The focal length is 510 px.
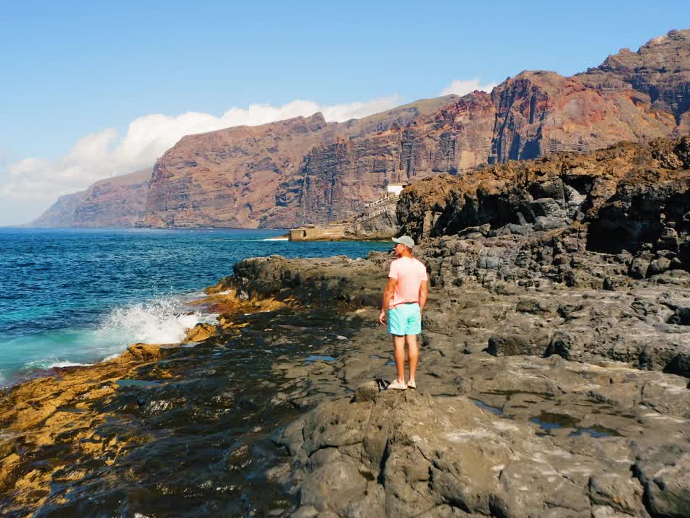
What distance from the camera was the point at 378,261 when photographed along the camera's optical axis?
93.8ft

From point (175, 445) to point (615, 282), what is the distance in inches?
587

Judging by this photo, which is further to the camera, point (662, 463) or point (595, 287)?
point (595, 287)

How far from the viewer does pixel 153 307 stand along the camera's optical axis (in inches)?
1005

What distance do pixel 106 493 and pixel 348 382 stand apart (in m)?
5.08

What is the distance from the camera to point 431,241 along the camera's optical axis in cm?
3648

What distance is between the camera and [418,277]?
7.54m

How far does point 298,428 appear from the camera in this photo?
287 inches

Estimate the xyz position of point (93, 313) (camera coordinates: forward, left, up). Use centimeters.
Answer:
(2374, 1223, -267)

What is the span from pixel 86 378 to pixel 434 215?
54964 millimetres

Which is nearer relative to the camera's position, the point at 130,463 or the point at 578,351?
the point at 130,463

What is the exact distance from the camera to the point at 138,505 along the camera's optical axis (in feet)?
20.1

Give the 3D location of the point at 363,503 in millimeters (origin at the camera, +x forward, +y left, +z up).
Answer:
(5602, -191, -2671)

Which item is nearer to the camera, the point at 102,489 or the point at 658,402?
the point at 102,489

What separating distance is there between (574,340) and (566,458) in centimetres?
496

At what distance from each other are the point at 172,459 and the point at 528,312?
10954 millimetres

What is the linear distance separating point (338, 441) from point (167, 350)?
886 cm

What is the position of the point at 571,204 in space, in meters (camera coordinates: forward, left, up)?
(28.72, -12.20, 2.93)

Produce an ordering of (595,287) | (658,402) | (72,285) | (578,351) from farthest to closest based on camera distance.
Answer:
(72,285) > (595,287) > (578,351) > (658,402)

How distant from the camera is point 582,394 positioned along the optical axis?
8.70m

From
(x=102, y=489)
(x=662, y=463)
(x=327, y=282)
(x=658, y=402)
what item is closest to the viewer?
(x=662, y=463)

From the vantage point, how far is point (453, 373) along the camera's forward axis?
10.3 m

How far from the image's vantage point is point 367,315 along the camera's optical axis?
17822mm
